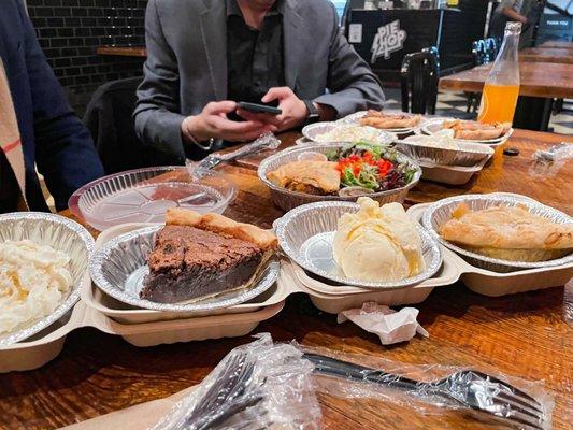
> What is the true length of the aluminum foil pan located at x=132, y=270, not its size in pixels?
0.139 m
> How far off is the aluminum foil pan located at x=132, y=270 from whoever took this picture?
0.510 m
> How long is the clear plastic lid physically?
0.180 m
